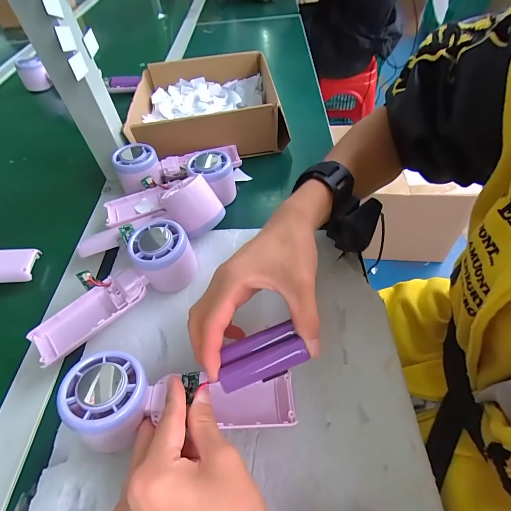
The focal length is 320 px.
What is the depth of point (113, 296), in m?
0.28
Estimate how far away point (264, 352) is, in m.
0.23
